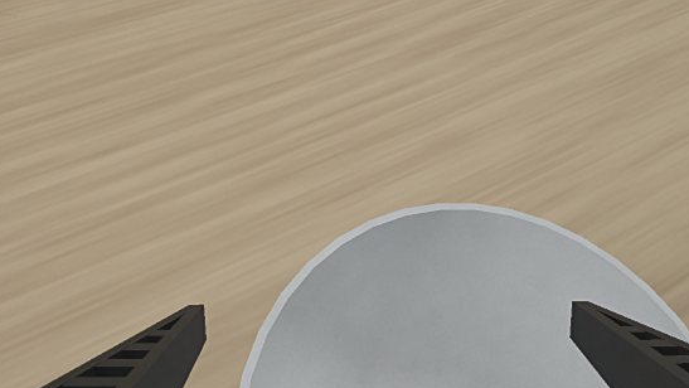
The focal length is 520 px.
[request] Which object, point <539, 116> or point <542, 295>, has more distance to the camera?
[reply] point <539, 116>
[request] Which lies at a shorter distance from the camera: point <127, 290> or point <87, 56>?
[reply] point <127, 290>
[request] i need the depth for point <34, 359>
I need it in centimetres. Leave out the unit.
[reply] 20.2
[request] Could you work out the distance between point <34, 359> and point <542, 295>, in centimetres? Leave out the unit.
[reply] 20.6
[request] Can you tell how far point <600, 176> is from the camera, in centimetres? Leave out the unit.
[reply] 28.4
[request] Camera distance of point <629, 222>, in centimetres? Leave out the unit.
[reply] 27.1
